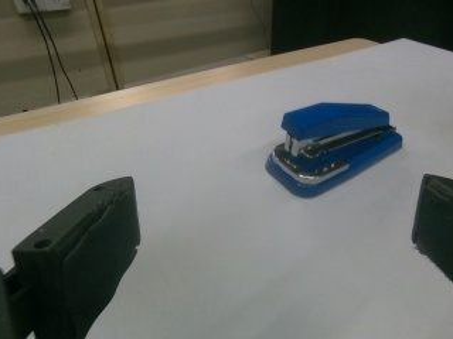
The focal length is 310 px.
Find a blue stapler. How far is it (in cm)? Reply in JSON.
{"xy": [341, 136], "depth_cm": 25.9}
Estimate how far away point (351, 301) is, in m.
0.176
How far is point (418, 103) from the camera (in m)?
0.368
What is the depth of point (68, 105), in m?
0.405
